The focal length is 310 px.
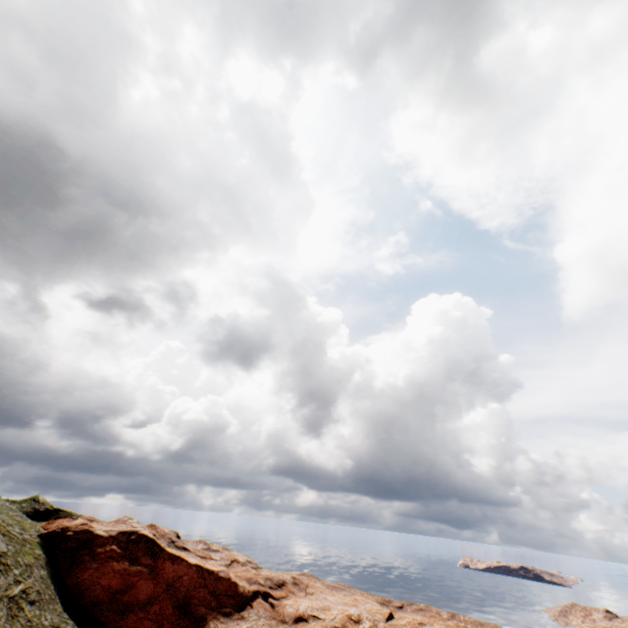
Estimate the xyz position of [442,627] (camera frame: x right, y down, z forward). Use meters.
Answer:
(20.30, 49.70, 49.78)

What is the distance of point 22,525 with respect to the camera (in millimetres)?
32188

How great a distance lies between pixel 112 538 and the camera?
35062 millimetres

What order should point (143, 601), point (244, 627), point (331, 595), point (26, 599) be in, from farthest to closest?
point (331, 595), point (244, 627), point (143, 601), point (26, 599)

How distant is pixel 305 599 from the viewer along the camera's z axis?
44.9 m

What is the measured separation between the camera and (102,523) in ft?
136

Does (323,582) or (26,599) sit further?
(323,582)

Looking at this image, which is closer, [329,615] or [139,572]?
[139,572]

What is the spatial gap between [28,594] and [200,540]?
33984 millimetres

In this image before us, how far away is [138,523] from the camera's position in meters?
45.8

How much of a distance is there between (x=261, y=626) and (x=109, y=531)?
67.0 ft

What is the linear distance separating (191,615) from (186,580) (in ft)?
10.3

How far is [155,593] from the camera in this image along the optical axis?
108 feet

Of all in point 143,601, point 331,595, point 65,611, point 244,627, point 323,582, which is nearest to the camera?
point 65,611

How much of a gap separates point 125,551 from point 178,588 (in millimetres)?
7060

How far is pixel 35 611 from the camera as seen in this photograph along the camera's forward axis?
2589cm

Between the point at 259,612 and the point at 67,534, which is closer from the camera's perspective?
the point at 67,534

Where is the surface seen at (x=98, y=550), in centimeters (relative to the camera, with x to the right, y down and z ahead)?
(-2313, 2545, 3372)

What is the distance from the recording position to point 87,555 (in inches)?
1303

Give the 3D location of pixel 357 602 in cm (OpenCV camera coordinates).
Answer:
(661, 4377, 4756)

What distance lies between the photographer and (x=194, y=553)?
169 ft

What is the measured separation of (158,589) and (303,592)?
24.5m

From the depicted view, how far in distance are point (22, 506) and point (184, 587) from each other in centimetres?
3119
